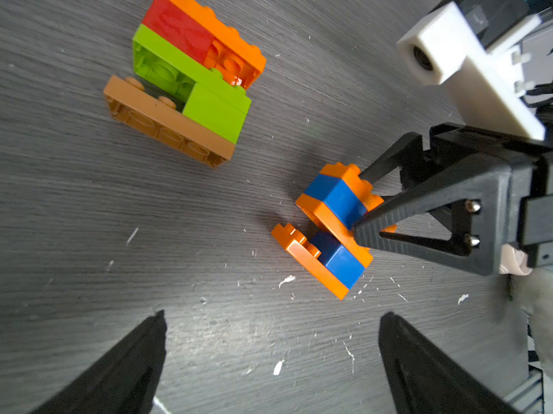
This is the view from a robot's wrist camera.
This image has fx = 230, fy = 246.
Does the surface at <84, 239> appear closer to the camera than the surface at <182, 382> in this picture? Reply YES or NO. YES
Distance, the surface at <134, 357> to the surface at <284, 398> (m)? roughly 0.147 m
How far is the surface at <84, 239> located from the surface at <72, 257> (m)? Looks like 0.010 m.
Who's closer to the camera, the surface at <72, 257> or the surface at <134, 357>? The surface at <134, 357>, by the look of it.
